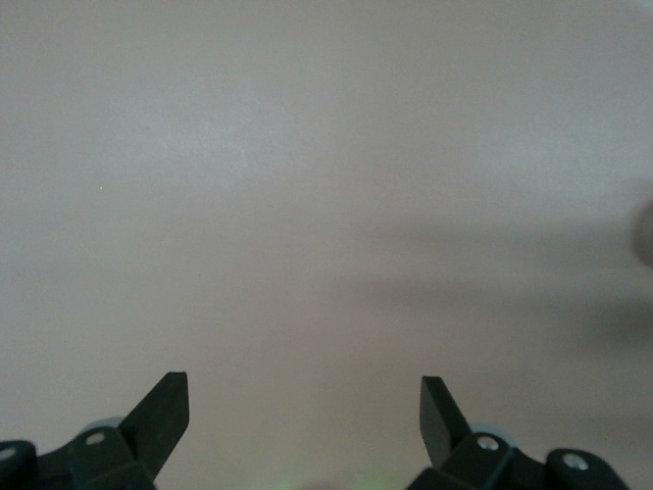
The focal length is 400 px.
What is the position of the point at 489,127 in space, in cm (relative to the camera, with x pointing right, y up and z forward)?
(24.5, 18.8, 60.4)

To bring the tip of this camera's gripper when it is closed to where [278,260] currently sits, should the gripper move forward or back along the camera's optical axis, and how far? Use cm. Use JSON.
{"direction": "forward", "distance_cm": 47.8}

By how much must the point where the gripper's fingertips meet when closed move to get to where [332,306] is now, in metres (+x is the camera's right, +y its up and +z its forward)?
(0.014, -0.032, 0.488)

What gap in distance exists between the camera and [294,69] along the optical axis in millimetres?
597

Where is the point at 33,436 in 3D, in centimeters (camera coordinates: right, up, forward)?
(-52.9, -33.3, 70.0)

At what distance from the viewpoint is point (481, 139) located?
60.7 cm

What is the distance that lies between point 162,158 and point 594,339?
762 mm

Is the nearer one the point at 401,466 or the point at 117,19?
the point at 117,19

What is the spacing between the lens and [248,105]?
23.88 inches

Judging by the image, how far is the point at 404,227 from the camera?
0.630 metres

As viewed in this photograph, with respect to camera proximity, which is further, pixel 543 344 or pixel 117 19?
pixel 543 344

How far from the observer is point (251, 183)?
625mm

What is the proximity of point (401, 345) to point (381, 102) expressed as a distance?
0.391 metres

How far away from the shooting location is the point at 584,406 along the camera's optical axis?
667 mm

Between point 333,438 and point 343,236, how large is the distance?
35.6 centimetres

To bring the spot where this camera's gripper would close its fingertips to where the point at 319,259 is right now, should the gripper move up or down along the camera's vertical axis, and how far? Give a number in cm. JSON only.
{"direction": "up", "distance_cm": 4.5}

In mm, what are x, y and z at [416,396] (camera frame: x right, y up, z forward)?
(149, -251, 673)

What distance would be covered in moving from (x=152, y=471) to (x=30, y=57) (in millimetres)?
723

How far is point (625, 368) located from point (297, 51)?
73.9cm

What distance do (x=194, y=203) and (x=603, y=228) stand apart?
65.3 centimetres

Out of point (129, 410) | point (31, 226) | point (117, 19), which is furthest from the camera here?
point (129, 410)

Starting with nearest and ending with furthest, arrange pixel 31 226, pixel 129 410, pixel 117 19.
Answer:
pixel 117 19
pixel 31 226
pixel 129 410

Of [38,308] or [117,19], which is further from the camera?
[38,308]

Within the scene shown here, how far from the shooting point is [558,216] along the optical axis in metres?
0.623

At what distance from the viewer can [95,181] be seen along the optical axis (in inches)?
24.77

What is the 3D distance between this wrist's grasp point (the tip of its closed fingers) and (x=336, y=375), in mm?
529

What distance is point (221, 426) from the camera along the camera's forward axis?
69.0 centimetres
